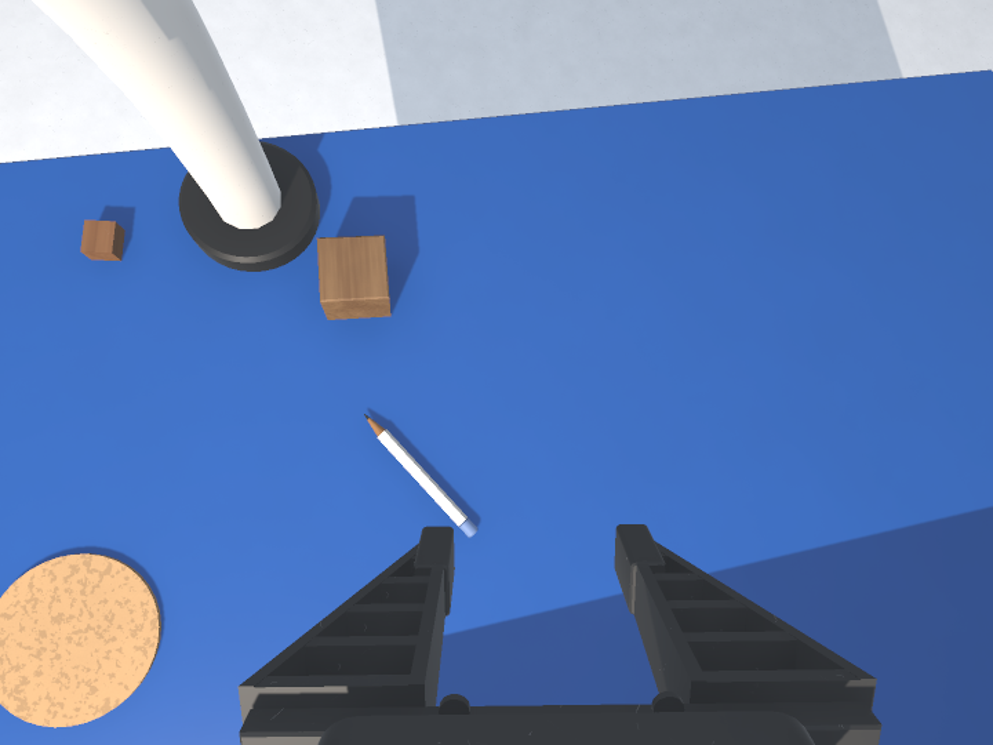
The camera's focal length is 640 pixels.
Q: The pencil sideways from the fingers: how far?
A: left: 2.2 in
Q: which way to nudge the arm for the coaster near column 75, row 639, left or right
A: left
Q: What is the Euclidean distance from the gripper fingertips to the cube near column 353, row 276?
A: 11.0 in
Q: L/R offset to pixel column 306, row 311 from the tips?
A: left: 5.5 in
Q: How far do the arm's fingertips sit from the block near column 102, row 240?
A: 15.3 in
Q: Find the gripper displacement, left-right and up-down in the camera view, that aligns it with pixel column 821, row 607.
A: right: 8.7 in, then down: 7.2 in
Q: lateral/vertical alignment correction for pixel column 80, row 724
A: left: 10.0 in, then down: 8.1 in
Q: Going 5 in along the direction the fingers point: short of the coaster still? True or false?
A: true
